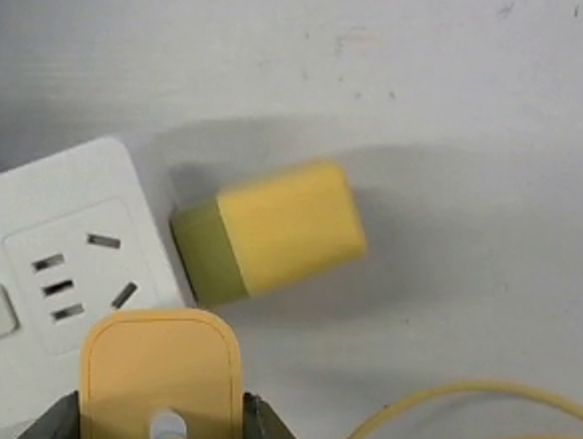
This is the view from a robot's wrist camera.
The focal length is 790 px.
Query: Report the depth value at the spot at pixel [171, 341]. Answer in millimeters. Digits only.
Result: 131
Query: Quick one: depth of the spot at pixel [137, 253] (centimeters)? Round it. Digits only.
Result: 18
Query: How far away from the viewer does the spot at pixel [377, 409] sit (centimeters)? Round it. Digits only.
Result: 24
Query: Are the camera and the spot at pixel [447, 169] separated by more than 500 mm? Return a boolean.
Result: false
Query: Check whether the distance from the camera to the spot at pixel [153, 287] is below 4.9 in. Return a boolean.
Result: false
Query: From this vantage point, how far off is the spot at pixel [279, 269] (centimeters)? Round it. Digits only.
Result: 20
